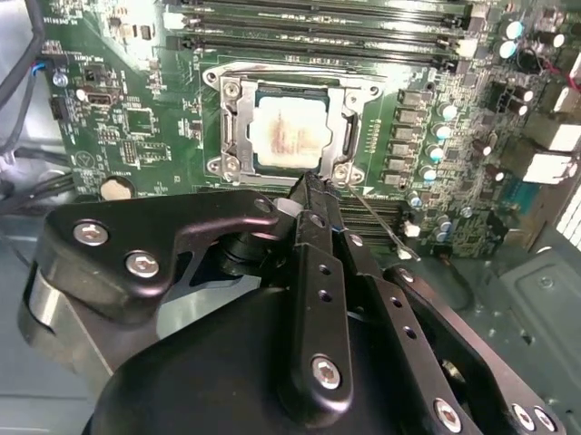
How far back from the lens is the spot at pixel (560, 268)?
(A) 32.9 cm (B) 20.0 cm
B
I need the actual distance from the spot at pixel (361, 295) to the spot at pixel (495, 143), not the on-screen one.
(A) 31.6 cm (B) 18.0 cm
B
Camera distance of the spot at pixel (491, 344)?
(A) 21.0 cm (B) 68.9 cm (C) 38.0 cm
A
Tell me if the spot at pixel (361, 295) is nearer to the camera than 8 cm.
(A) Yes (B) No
B
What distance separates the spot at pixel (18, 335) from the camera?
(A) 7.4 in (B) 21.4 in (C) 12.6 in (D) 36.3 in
A
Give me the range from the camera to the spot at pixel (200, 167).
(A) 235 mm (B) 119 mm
A
